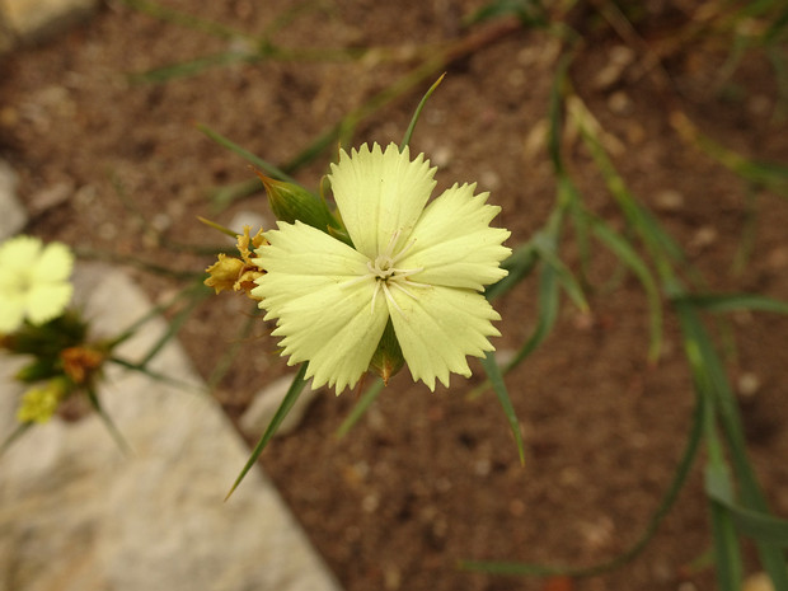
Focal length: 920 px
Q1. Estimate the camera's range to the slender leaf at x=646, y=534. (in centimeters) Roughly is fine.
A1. 15 cm

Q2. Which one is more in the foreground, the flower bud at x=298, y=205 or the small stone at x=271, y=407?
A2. the flower bud

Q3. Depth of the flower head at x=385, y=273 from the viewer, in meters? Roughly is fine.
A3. 0.10 m

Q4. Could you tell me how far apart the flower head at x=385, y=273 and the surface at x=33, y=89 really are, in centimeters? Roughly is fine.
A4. 17 cm

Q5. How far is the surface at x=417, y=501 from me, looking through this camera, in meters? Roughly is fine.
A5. 0.20 m

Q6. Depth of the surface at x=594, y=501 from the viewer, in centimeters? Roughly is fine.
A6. 20 cm

